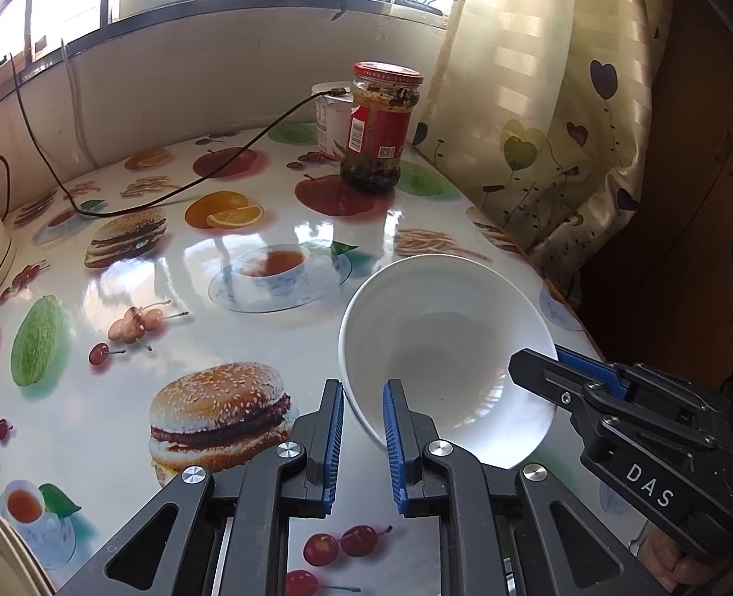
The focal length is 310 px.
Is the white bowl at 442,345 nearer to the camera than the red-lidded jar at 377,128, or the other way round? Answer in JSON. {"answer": "white bowl"}
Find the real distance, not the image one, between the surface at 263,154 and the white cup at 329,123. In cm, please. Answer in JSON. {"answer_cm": 9.4}
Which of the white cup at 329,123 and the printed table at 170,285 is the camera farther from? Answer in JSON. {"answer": "white cup"}
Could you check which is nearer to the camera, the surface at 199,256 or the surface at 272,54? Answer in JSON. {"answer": "surface at 199,256"}
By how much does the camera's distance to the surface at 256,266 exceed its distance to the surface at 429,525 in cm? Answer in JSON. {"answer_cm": 9.5}
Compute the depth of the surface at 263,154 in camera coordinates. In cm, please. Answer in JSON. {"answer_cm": 34.9}
